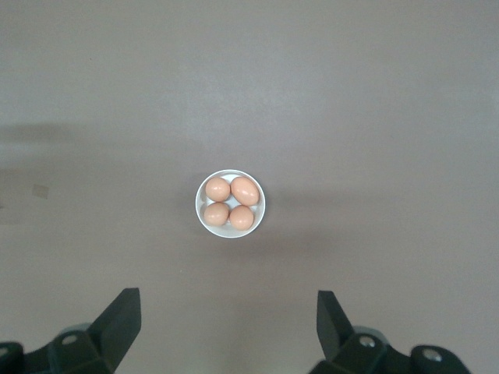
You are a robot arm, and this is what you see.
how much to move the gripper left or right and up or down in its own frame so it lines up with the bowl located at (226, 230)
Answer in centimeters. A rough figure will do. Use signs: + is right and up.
-3, -6
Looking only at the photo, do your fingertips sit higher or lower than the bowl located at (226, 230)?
lower
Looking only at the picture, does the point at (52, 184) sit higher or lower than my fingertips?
higher
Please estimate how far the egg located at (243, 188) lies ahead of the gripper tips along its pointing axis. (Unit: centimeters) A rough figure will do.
35
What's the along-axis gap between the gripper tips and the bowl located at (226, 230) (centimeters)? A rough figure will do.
36
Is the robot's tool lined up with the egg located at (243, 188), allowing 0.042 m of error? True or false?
true
